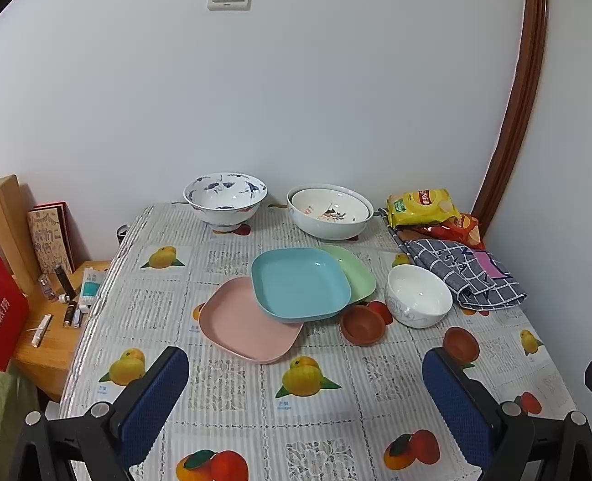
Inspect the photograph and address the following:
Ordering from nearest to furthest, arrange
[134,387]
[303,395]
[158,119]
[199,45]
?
1. [134,387]
2. [303,395]
3. [199,45]
4. [158,119]

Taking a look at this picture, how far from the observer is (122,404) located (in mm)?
60

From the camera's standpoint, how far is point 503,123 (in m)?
0.627

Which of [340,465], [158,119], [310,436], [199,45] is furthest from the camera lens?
[158,119]

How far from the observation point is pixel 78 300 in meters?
0.570

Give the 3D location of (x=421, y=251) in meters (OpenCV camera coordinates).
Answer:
(0.260, 0.019, 0.545)

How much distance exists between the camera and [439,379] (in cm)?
8.5

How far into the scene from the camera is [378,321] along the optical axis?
40.4 cm

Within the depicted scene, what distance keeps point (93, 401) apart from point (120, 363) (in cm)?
7.3

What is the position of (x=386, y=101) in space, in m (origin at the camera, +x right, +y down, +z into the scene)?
(0.212, -0.343, 0.598)

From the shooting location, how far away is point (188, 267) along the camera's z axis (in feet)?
1.591

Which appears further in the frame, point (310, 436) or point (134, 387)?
point (310, 436)

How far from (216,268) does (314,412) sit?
11.92 inches

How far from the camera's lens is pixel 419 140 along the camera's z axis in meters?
0.662

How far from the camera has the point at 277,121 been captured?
1.990 ft

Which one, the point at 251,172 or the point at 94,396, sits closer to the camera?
the point at 94,396

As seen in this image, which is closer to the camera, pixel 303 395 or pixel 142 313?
pixel 303 395

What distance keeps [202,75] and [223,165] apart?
0.748 ft

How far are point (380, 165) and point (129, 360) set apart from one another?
0.692m

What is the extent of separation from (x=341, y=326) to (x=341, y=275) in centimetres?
8.1

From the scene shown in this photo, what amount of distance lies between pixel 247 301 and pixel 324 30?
0.576 metres

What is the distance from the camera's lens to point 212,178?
63.8 centimetres

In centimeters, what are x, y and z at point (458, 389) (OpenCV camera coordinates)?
(5.3, 4.8, 7.1)
